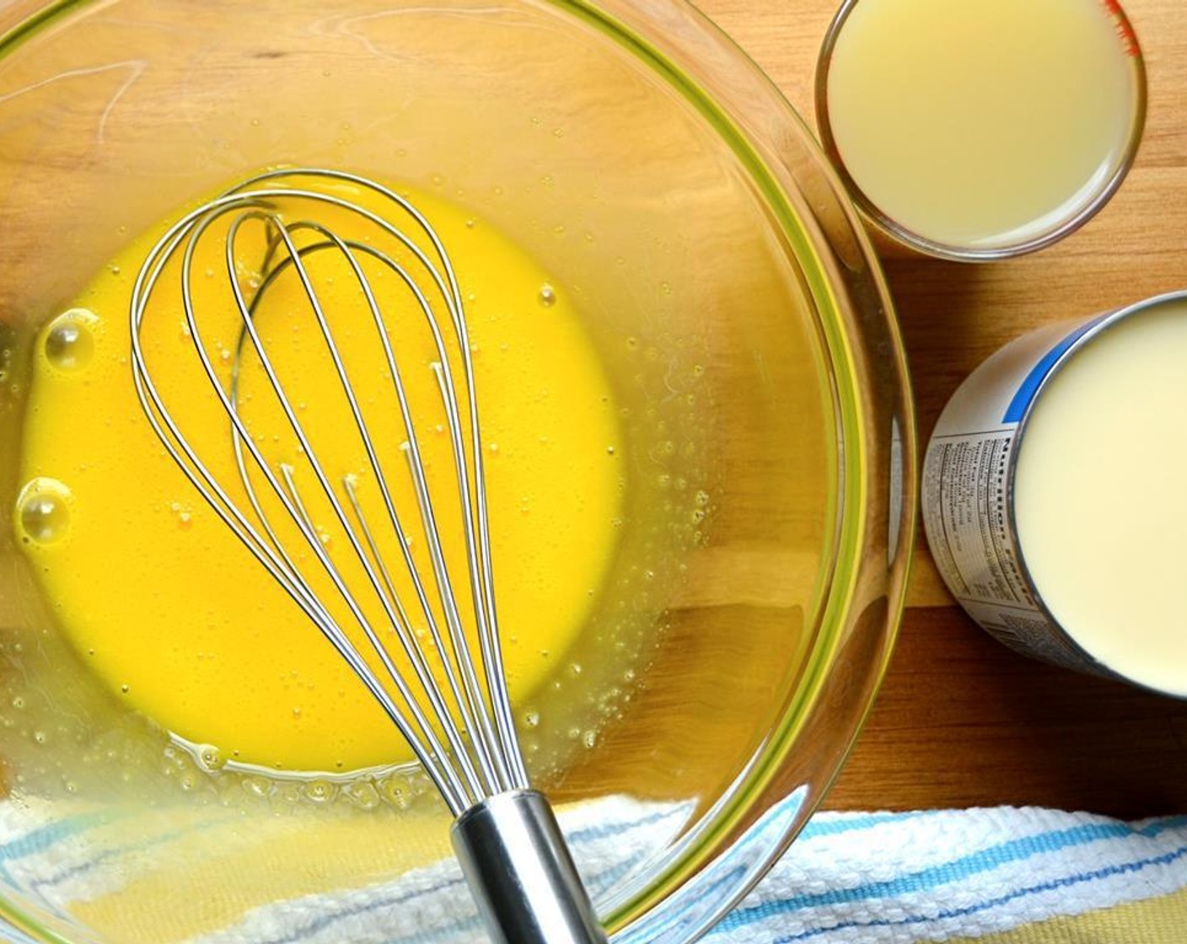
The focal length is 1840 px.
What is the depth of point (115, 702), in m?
0.39
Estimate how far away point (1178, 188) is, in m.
0.39
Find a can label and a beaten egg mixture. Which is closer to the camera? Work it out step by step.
Can label: at (986, 496), depth ≈ 35.6 cm
Beaten egg mixture: at (209, 583), depth ≈ 39.6 cm
Comparison: 35.6 < 39.6
Closer: can label
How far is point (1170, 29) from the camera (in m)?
0.39
